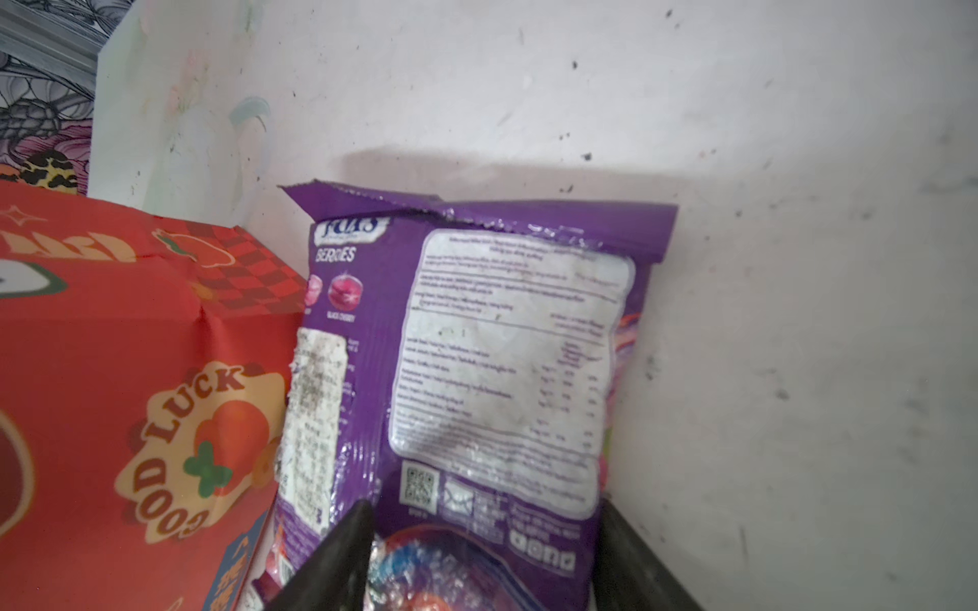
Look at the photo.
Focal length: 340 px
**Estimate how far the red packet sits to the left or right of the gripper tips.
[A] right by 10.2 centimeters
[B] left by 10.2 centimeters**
B

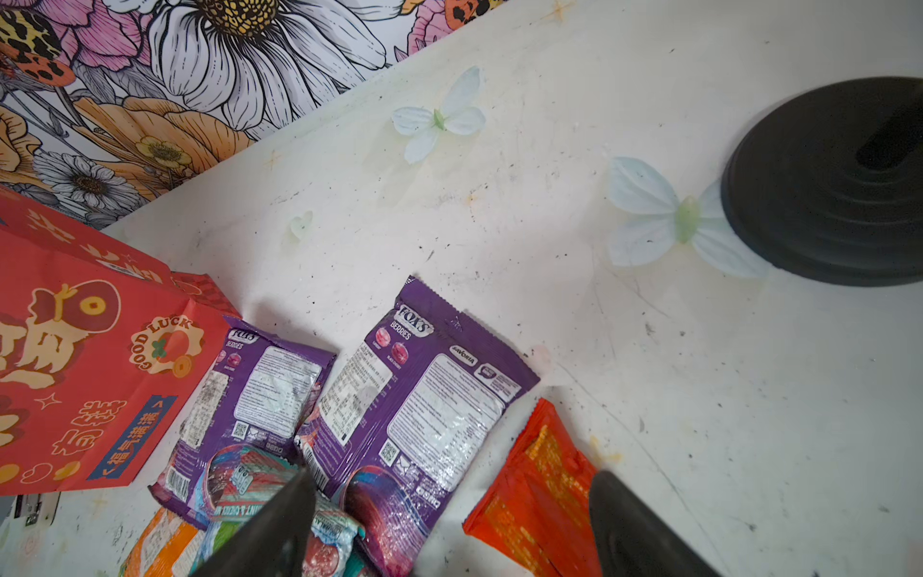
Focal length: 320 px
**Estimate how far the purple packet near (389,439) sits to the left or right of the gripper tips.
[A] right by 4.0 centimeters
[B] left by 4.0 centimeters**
B

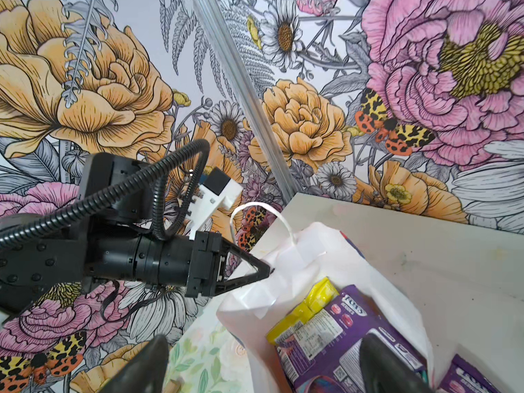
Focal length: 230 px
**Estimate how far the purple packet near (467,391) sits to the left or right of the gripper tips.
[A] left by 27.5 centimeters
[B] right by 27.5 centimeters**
B

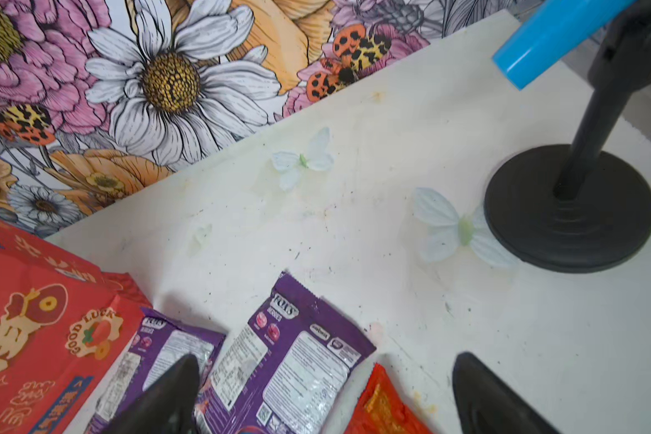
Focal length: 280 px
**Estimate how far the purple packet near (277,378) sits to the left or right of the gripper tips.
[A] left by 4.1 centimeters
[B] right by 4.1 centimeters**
A

